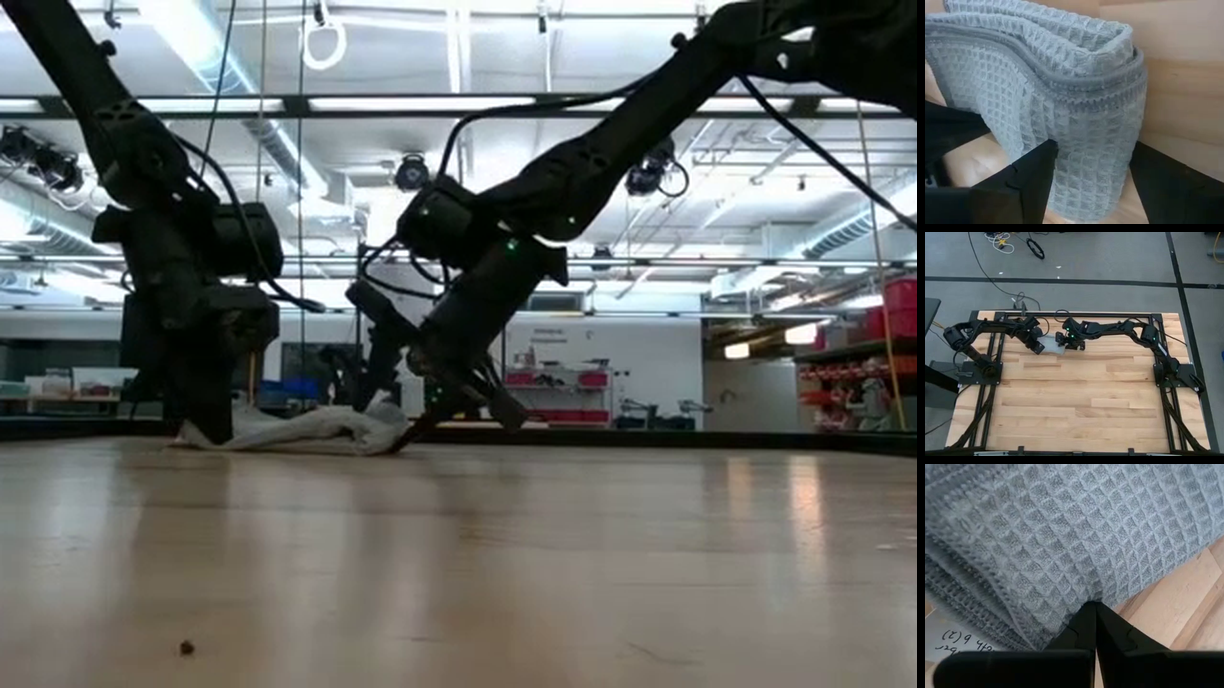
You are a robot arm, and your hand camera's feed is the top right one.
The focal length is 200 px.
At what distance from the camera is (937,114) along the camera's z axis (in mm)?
163

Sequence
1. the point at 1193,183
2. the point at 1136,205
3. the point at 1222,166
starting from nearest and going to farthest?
1. the point at 1193,183
2. the point at 1222,166
3. the point at 1136,205

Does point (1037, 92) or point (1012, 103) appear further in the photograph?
point (1012, 103)

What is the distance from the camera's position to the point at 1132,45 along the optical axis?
8.6cm

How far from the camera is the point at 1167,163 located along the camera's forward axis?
3.03 inches

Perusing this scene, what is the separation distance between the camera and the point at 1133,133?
9.4cm

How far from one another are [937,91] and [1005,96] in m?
0.195

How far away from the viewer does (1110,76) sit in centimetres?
8.3

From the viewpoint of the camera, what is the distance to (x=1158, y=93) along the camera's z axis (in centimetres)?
9.4

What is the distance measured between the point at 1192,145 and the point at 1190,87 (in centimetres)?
2.7

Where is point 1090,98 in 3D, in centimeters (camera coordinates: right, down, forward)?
(0.7, -0.6, 8.8)

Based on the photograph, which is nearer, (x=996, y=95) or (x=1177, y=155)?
(x=1177, y=155)

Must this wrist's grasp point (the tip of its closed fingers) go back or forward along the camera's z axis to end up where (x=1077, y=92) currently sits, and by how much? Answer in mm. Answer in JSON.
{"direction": "back", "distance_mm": 19}

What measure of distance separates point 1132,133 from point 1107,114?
0.65 inches

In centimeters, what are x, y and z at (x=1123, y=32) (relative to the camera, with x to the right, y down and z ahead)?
(2.0, -3.4, 8.5)

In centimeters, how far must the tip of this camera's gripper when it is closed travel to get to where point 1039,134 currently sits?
3.2

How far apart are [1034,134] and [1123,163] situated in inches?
2.00

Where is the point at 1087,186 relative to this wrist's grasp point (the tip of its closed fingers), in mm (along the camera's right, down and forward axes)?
(-6, 22, 2)

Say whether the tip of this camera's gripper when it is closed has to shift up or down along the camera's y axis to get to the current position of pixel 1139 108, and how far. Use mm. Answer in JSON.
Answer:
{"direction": "up", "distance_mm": 21}

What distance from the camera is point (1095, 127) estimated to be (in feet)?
0.302

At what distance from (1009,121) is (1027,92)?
3.4cm

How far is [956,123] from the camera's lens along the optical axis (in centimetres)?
17.3

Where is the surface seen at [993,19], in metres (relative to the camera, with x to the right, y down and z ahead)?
(-0.048, -0.055, 0.120)

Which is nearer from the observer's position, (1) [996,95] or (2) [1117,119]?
(2) [1117,119]

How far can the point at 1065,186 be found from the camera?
0.114 meters

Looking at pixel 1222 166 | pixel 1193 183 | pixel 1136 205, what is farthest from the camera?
pixel 1136 205

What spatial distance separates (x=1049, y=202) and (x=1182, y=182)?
0.085 metres
